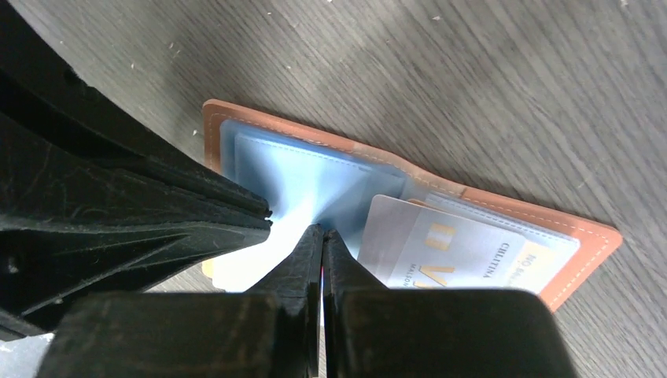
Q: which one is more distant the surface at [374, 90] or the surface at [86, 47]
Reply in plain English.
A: It's the surface at [86, 47].
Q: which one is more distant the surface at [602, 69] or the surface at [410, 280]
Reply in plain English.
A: It's the surface at [410, 280].
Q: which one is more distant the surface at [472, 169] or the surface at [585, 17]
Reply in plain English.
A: It's the surface at [472, 169].
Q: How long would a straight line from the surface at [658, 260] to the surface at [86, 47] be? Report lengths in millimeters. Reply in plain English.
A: I get 230 mm.
